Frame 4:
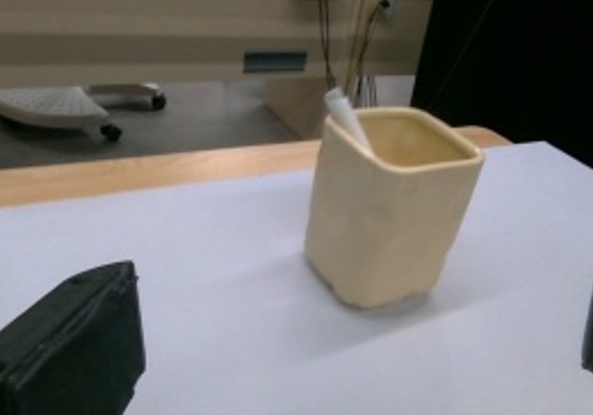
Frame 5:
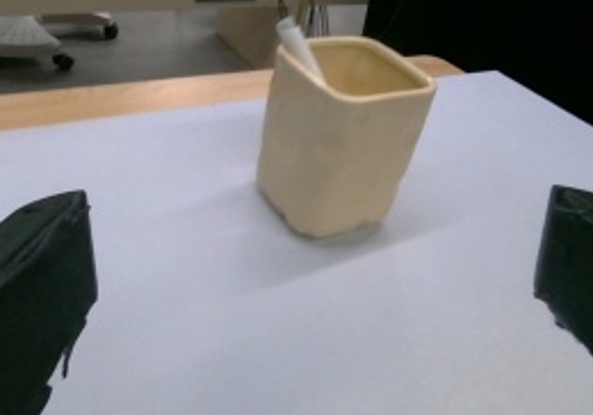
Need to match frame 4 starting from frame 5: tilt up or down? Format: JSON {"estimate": "up"}
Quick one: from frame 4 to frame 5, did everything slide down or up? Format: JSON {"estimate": "up"}
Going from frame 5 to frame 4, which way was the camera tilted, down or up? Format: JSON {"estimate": "up"}
